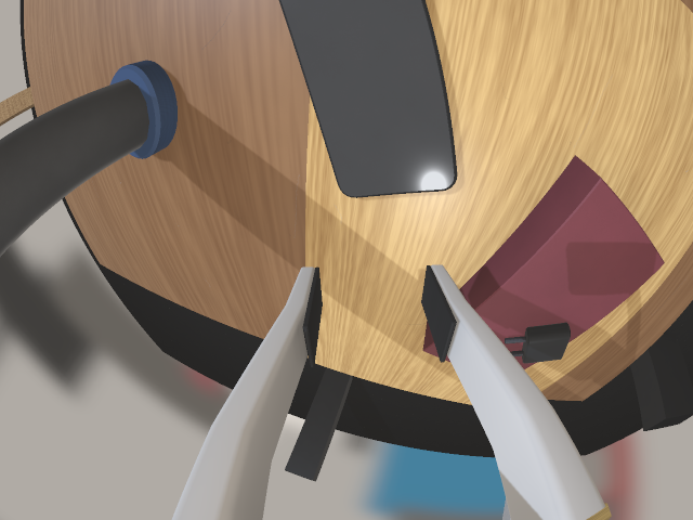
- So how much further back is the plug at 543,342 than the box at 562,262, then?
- 24 millimeters
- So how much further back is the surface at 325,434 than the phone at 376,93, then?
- 1504 millimeters
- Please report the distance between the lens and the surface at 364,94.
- 124 millimeters
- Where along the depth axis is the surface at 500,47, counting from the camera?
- 90 millimeters
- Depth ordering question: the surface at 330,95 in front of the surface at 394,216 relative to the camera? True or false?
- true
